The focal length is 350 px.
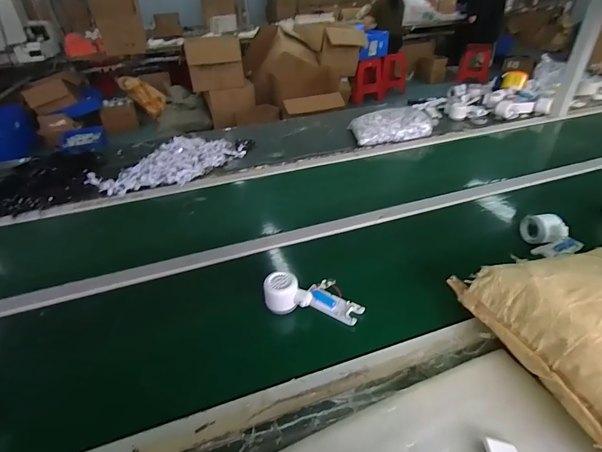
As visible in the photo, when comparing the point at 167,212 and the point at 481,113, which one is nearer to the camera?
the point at 167,212

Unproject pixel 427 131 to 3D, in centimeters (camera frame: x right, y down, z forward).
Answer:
(43.3, -32.5, 119.3)

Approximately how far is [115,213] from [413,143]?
960mm

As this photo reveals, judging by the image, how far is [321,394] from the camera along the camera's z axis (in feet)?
1.585

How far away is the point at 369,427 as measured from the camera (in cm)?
44.8

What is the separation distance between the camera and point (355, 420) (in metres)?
0.454

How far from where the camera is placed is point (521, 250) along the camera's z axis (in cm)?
78.5

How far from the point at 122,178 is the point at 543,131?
5.069 ft

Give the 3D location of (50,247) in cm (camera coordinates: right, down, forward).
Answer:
(-62.5, 5.2, 84.8)

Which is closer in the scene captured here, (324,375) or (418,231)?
(324,375)

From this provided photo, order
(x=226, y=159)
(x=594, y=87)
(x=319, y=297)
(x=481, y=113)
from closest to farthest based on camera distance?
1. (x=319, y=297)
2. (x=226, y=159)
3. (x=481, y=113)
4. (x=594, y=87)

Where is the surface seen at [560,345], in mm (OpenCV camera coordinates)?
(308, 142, 423)

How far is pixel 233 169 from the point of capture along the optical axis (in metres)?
1.115

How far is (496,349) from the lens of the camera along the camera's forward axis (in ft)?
1.740

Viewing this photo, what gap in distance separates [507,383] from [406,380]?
13.4 centimetres

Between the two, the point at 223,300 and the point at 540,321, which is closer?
the point at 540,321

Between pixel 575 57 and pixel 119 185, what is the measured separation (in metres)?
1.551

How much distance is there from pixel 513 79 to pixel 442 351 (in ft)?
4.544

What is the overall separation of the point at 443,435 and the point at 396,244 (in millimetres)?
472

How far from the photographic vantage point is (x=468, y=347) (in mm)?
538

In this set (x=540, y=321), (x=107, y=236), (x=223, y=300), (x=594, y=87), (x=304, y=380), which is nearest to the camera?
(x=540, y=321)

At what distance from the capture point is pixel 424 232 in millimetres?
844

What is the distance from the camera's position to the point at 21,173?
3.324 ft
